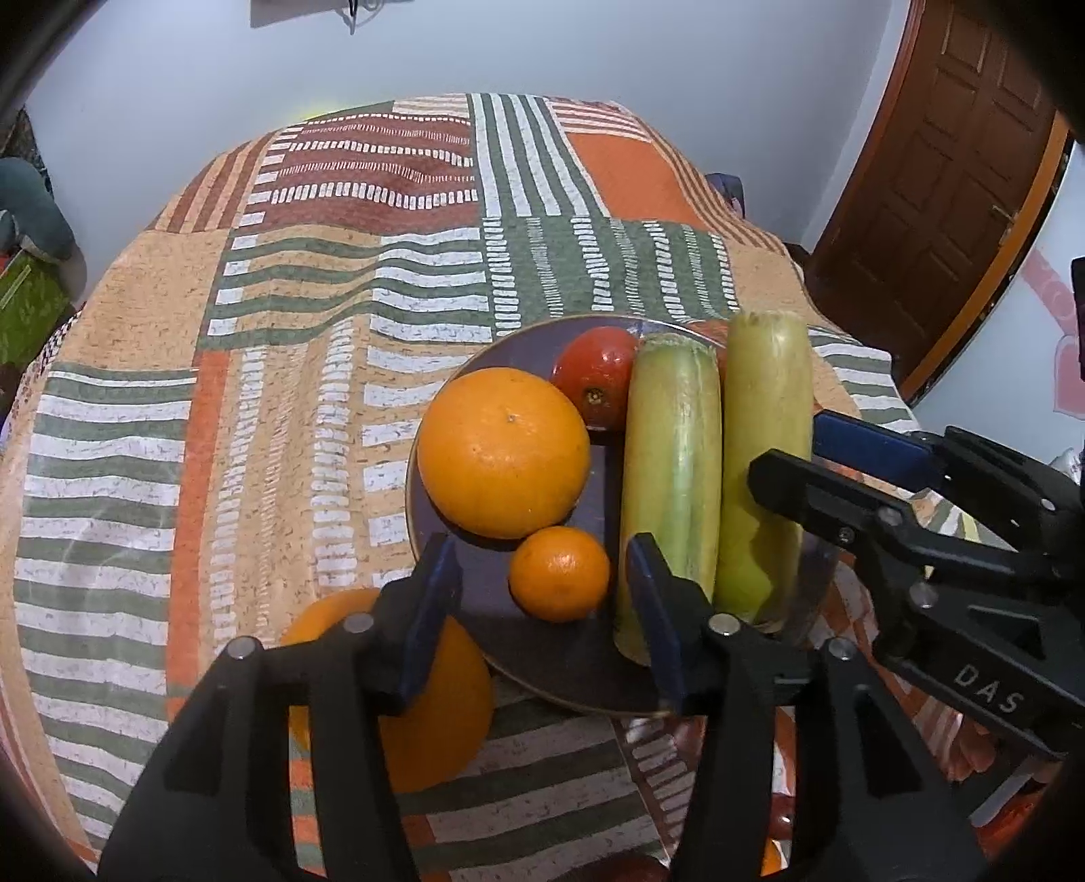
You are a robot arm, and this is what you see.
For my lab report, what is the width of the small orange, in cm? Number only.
3.4
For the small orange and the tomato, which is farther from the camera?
tomato
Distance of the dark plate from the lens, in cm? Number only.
15.4
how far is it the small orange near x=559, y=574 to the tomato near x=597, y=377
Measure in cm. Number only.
8.0
